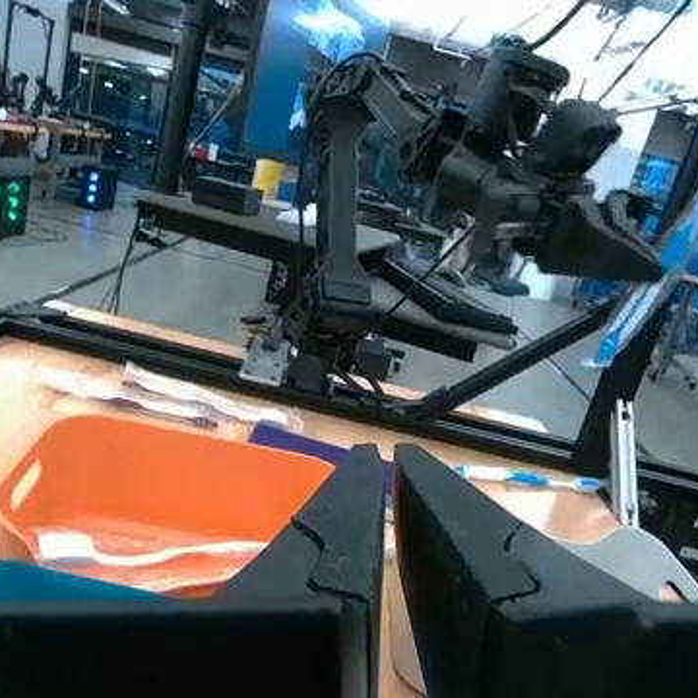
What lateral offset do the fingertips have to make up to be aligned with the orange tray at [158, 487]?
Left 12.7 cm
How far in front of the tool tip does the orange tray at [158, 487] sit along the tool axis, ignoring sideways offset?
Around 28.0 cm
